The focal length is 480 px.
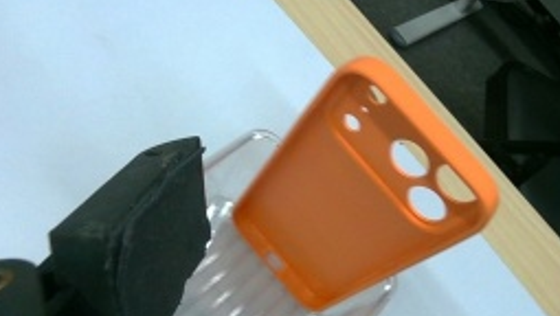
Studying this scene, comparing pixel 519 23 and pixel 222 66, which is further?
pixel 519 23

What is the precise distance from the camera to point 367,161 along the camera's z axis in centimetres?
19.0

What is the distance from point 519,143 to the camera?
2.200ft

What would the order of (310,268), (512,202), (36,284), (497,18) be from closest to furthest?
(36,284)
(310,268)
(512,202)
(497,18)

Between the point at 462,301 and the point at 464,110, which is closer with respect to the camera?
the point at 462,301

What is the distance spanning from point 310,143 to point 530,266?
0.897 ft

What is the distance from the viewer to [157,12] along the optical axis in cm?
33.2

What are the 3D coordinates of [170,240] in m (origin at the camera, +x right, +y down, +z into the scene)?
(-0.018, 0.013, 0.082)

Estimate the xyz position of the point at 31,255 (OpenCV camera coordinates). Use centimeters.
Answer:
(-11.5, 4.5, 24.3)

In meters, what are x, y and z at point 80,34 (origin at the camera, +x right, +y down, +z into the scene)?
(-0.120, -0.076, 0.304)

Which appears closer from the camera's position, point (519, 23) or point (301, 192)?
point (301, 192)

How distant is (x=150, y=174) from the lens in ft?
0.266

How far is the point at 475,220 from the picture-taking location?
0.525 feet

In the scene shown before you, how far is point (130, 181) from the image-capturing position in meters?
0.080

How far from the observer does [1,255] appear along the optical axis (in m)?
0.239

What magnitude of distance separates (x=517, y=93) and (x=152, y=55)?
0.725m

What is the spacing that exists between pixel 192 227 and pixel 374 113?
103 mm

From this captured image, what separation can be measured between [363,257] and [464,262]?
0.147m

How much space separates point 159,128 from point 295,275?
0.118 meters

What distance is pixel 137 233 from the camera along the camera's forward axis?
0.232 feet

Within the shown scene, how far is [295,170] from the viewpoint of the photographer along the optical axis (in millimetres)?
221

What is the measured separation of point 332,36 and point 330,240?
23.4 centimetres

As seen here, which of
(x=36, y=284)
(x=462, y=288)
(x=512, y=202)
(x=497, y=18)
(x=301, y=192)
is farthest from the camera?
(x=497, y=18)
